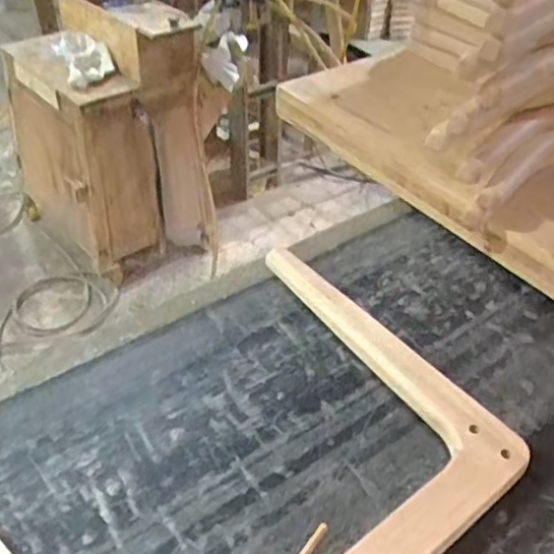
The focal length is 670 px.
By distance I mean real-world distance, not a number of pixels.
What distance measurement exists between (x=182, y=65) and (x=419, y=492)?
126.1cm

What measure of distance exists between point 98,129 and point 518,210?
104.7 cm

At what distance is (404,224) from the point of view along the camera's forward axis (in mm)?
1012

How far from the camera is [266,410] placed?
0.75 meters

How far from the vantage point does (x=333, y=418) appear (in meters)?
0.75

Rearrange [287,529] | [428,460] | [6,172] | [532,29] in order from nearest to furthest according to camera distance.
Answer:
1. [287,529]
2. [428,460]
3. [532,29]
4. [6,172]

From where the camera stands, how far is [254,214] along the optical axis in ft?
6.96

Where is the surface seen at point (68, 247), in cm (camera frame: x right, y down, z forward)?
(-61.7, -8.8, 199.0)

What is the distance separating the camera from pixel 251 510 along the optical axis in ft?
2.17

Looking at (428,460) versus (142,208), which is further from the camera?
(142,208)

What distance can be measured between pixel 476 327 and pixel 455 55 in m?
0.59

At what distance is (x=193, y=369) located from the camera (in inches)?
31.13

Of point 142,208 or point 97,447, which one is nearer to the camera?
point 97,447

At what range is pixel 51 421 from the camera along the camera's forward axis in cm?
73.9

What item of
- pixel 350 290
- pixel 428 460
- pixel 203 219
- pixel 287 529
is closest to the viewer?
pixel 287 529

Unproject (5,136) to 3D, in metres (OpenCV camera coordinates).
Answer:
(-0.917, -0.474, 2.266)

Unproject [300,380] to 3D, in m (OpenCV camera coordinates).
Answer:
(0.028, 0.122, 0.789)

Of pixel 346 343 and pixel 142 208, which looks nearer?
pixel 346 343

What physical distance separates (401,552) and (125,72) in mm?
1311

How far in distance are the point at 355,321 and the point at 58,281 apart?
4.321 ft

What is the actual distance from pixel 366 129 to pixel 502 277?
1.079 ft

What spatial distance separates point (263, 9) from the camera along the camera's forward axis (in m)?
1.63

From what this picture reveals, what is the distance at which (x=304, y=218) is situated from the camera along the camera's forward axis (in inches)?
84.85
